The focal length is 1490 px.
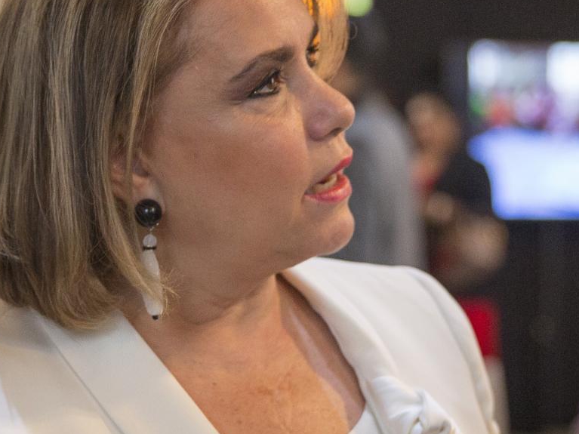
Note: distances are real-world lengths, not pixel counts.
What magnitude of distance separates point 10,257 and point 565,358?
26.1 feet

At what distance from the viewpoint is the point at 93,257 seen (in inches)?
66.1

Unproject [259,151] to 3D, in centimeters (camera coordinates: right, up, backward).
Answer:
(-3, 7, -166)

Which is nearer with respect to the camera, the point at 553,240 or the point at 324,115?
the point at 324,115

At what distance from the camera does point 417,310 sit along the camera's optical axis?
1.95 meters

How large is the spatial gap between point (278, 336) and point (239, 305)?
0.07 meters

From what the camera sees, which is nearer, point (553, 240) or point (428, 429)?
point (428, 429)

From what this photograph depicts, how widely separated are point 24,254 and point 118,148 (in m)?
0.15

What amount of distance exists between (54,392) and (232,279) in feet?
0.78

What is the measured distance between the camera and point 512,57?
890cm

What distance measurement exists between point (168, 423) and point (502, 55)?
24.8ft

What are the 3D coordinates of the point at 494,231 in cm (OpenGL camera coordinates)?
(91, -6, -663)

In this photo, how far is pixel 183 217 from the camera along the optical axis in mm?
1691

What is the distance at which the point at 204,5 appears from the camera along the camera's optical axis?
65.0 inches

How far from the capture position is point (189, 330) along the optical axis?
1.74 m

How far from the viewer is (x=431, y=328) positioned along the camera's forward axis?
1939 mm

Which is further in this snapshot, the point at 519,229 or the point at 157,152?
the point at 519,229

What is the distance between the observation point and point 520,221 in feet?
30.3

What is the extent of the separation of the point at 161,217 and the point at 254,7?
0.84 ft

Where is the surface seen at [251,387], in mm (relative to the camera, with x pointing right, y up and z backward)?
(-44, -197, -1738)

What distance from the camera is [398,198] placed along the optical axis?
465 centimetres
